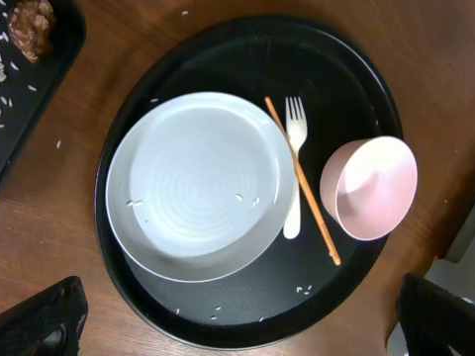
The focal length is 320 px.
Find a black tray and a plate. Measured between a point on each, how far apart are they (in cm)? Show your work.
Black tray: at (273, 55), depth ≈ 32.4 cm
Plate: at (202, 178), depth ≈ 32.3 cm
Offset in the image plane ≈ 14.3 cm
Depth offset = 32.4 - 32.3 = 0.1 cm
Total distance = √(offset in the image plane² + depth offset²) = √(14.3² + 0.1²) = 14.3 cm
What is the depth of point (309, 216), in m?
0.39
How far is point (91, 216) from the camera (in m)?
0.29
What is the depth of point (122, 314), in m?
0.32
